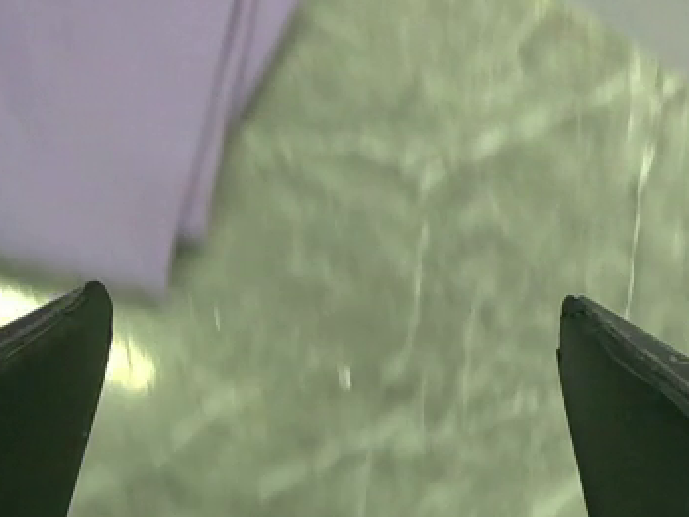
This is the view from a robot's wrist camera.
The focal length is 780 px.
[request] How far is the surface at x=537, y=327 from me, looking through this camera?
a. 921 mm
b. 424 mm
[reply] b
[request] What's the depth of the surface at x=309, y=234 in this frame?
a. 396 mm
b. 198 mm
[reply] a
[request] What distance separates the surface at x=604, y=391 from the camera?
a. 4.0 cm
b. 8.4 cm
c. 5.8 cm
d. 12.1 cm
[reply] d
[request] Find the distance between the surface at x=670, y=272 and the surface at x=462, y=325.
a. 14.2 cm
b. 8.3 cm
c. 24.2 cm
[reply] a
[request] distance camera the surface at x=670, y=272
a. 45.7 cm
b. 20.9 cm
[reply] a
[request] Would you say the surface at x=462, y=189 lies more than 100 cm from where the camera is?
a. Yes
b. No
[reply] b
